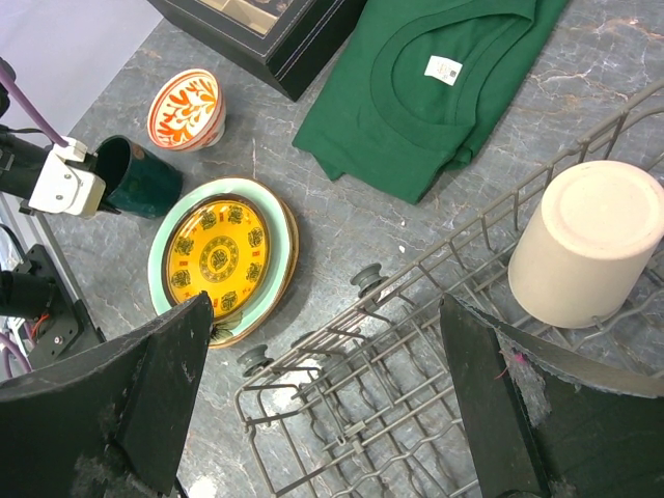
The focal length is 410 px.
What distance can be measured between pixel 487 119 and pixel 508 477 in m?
0.37

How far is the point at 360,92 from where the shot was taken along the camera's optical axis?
45.1 centimetres

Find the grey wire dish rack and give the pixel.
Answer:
(415,354)

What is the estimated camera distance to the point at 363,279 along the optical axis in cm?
32.9

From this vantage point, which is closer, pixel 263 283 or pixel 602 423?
pixel 602 423

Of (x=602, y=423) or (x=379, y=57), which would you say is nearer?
(x=602, y=423)

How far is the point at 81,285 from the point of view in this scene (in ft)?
1.93

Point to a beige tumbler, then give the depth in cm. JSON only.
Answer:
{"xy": [591, 244], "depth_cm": 22.0}

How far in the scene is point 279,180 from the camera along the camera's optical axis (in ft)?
1.63

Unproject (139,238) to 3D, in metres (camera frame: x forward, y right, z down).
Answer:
(0.567, -0.268, -0.017)

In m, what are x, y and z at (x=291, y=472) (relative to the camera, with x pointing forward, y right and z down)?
(0.396, -0.039, 0.219)

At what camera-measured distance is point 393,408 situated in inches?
14.72

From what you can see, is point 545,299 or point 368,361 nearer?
point 545,299

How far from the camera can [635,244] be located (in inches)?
8.36

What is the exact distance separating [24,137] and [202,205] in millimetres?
498

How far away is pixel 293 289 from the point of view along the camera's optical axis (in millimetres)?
448

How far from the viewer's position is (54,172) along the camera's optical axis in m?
0.36

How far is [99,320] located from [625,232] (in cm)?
59.6

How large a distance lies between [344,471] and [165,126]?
0.48m
